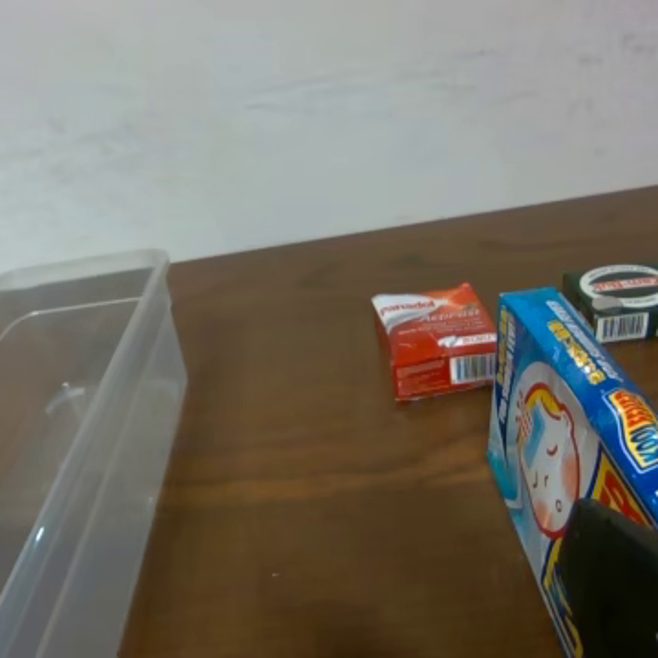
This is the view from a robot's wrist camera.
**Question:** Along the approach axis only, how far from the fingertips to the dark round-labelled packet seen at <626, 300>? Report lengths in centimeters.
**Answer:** Around 27.9 cm to go.

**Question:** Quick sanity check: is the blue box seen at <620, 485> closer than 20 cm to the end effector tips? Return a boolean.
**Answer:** True

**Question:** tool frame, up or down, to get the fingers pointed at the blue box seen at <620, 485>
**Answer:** In the gripper's frame, pointing straight at the blue box seen at <620, 485> requires the gripper to move down.

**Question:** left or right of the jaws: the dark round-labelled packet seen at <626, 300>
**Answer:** From what I can see, right.

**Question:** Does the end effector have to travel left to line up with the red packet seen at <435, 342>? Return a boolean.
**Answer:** False

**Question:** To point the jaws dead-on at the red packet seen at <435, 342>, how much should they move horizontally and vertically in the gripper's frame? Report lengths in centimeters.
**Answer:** The sideways and vertical offset from the gripper's axis to the red packet seen at <435, 342> is 10.1 cm to the right and 8.7 cm down.

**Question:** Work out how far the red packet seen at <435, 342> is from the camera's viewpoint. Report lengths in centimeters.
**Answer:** Its depth is about 36.1 cm.

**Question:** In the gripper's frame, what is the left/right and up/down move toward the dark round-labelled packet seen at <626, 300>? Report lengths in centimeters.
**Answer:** Go 22.7 cm to the right and 7.0 cm down.

